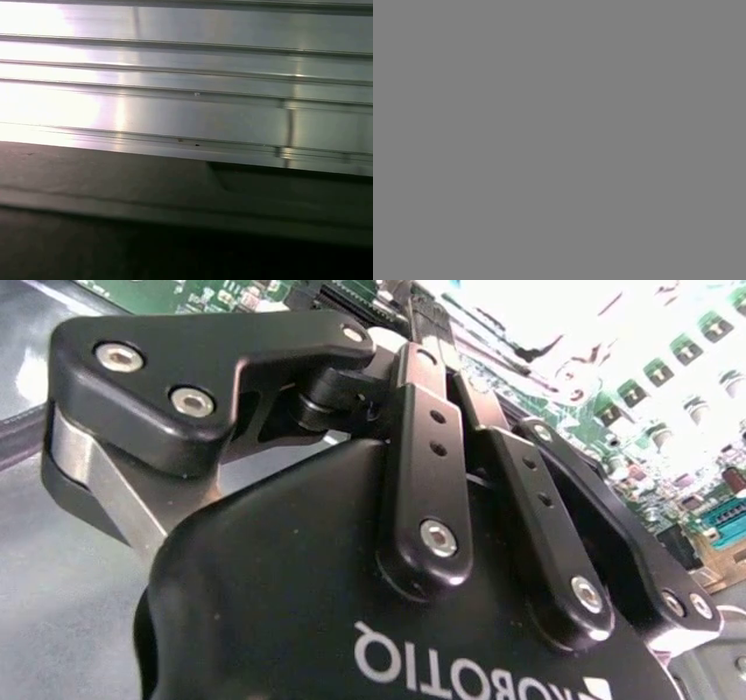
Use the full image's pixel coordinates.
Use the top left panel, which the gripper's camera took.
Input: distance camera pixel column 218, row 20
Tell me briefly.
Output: Looks like 6.9 inches.
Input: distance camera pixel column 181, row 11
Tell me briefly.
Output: Looks like 6.9 inches.
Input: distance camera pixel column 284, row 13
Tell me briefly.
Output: Looks like 6.8 inches.
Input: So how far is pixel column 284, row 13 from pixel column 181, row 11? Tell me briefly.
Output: Roughly 3.1 inches in a straight line.
